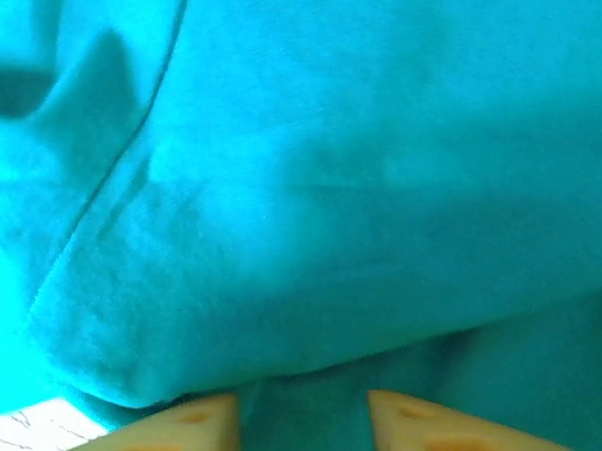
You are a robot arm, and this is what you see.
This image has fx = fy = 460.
Operator: Distance from camera: which is greater, the spot at (482, 429) or the spot at (180, 157)?
Robot: spot at (180, 157)
Operator: Estimate how far from the lens the t-shirt at (387, 169) is. Answer in cm. Leave out the unit.
Robot: 9.3
Operator: Could you check if the spot at (142, 178) is closer to the camera than 5.9 cm? True or false?
Robot: false
Operator: In this image, is the spot at (434, 381) over 7 cm away from the camera? True or false?
Robot: true
Operator: If I'm looking through this camera, how far away is the spot at (597, 253), in cm? Leave out the unit.
Robot: 8.8
